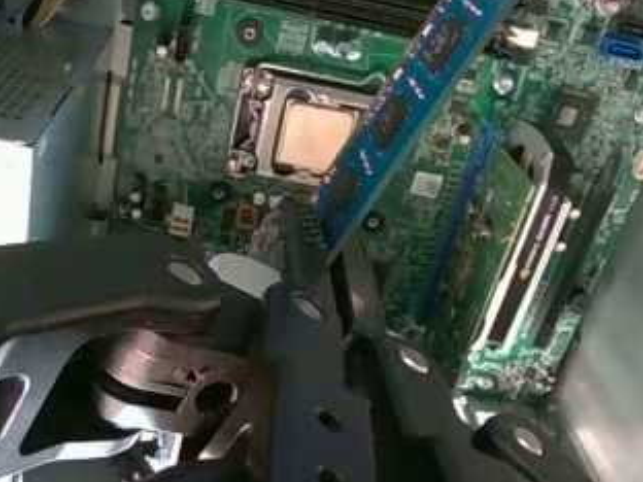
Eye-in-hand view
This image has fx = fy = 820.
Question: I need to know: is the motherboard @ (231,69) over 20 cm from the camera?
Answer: yes

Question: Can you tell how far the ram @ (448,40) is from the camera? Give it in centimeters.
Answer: Somewhere near 16.2 cm.

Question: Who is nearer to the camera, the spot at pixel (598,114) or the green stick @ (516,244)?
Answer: The green stick @ (516,244), I think.

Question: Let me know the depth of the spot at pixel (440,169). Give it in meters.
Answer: Depth: 0.389 m.

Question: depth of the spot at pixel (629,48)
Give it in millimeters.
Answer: Estimated at 362 mm.

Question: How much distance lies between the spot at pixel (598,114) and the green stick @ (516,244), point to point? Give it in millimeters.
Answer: Best guess: 91 mm.

